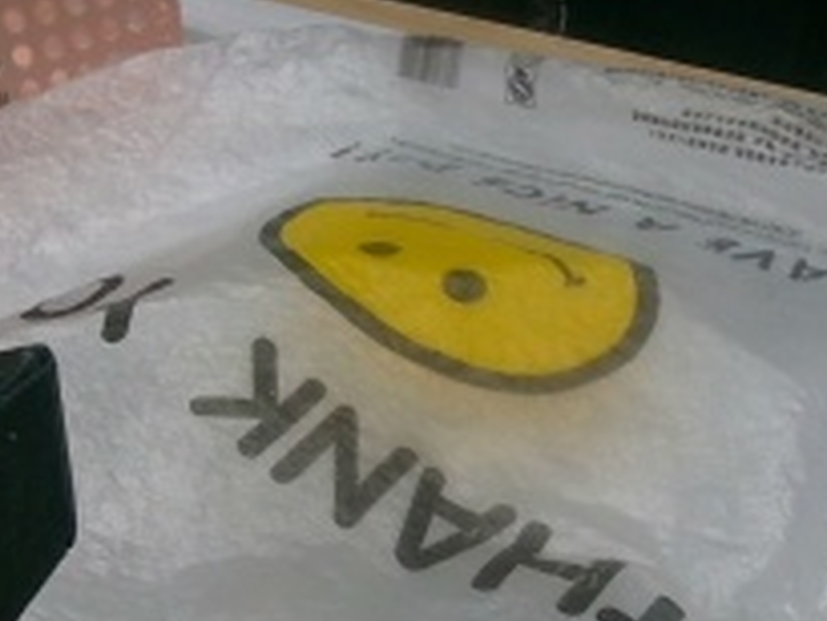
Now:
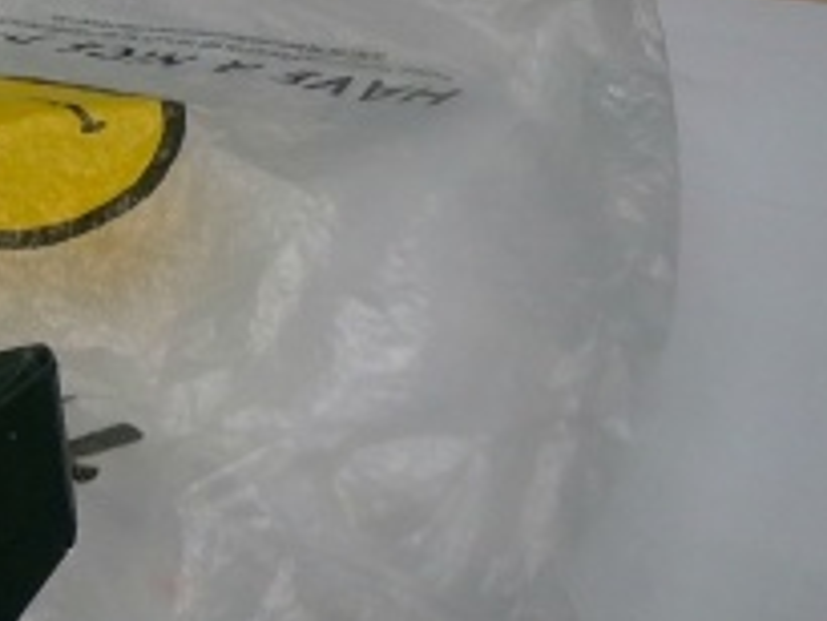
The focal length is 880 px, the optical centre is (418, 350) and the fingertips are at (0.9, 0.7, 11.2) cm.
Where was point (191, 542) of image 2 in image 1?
out of view
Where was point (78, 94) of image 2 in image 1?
[545, 243]
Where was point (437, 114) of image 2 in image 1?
out of view
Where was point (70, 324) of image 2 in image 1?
[580, 479]
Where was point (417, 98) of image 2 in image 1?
out of view
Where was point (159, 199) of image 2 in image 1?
[644, 363]
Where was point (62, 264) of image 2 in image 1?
[564, 415]
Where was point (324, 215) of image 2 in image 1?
[812, 404]
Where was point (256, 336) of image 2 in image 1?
[771, 523]
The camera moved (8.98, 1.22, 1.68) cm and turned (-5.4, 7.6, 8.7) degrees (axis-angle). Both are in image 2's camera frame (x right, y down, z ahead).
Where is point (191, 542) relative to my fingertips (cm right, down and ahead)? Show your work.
Match in image 1: out of view, so can't triangulate
Estimated depth ≈ 16.3 cm
Right of the camera = (x − centre x) × depth ÷ focal length = (191 − 418) × 16.3 ÷ 880 = -4.2 cm
Down from the camera = (y − centre y) × depth ÷ focal length = (542 − 350) × 16.3 ÷ 880 = 3.6 cm
From the fingertips = (right, down, depth) − fingertips = (-4.2, 3.6, 16.3) − (0.9, 0.7, 11.2) = (-5.1, 2.9, 5.1) cm
If I closed now, would that point be between the fingertips? no
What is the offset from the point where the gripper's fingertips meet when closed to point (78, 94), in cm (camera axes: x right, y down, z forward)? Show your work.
Match in image 1: (545, 243)
Lens distortion: small
With the camera's turn undone = (545, 243) rotated by (5.4, -7.6, -8.7) degrees = (405, 150)
Disparity in x = 405 − 78 = 327 px
Pixels from centre = 405 − 418 = -13 px
Depth = (focal length × move right − pixels from centre × move ahead) ÷ disparity = (880 × 8.98 − (-13) × 1.68) ÷ 327 = (7902.4 − (-21.84)) ÷ 327 = 7924.24 ÷ 327 = 24.2 cm
Right of the camera = (x − centre x) × depth ÷ focal length = (78 − 418) × 24.2 ÷ 880 = -9.3 cm
Down from the camera = (y − centre y) × depth ÷ focal length = (94 − 350) × 24.2 ÷ 880 = -7.0 cm
From the fingertips = (right, down, depth) − fingertips = (-9.3, -7.0, 24.2) − (0.9, 0.7, 11.2) = (-10.2, -7.7, 13.0) cm
If I closed now, would that point be between the fingertips? no
